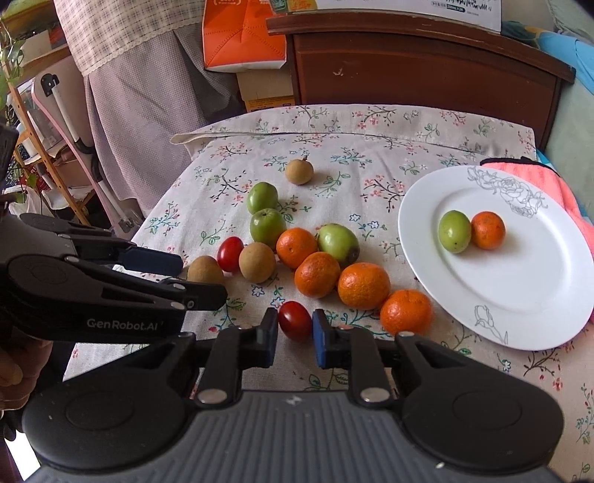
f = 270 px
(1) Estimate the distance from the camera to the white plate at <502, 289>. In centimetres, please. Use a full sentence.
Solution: Measured from the camera, the white plate at <502, 289> is 15.9 cm away.
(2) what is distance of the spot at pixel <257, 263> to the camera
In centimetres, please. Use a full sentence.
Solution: The spot at pixel <257, 263> lies at roughly 19.2 cm from the camera.
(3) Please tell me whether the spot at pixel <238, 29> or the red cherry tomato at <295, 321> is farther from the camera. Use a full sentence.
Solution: In terms of distance to the camera, between the spot at pixel <238, 29> and the red cherry tomato at <295, 321> the larger belongs to the spot at pixel <238, 29>.
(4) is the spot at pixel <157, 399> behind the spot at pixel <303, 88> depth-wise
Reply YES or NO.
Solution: NO
